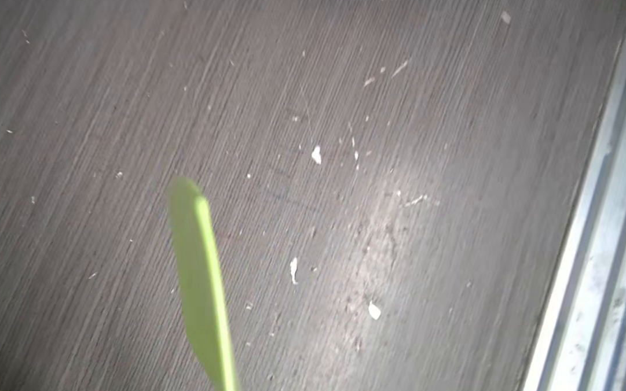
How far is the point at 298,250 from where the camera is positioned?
0.257m

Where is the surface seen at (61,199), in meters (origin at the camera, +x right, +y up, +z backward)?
(-0.153, -0.002, -0.212)

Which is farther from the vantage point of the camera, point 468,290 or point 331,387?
point 468,290

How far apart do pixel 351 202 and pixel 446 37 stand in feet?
0.462

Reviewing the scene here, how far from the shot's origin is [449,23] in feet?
1.074

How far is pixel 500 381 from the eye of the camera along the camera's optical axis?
0.289 meters

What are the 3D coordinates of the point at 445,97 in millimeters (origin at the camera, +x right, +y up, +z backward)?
(91, 64, -315)

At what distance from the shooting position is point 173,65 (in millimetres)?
251

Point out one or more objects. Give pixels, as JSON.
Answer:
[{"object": "lime-green small shovel", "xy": [203, 272]}]

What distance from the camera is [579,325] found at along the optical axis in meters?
0.317

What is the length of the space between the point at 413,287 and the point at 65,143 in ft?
0.801

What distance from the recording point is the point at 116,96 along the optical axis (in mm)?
235

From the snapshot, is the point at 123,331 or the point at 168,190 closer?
the point at 123,331

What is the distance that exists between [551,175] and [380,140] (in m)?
0.135

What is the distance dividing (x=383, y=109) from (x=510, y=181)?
0.107 metres

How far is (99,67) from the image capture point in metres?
0.235

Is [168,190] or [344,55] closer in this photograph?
[168,190]

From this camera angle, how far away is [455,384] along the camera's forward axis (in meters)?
0.277
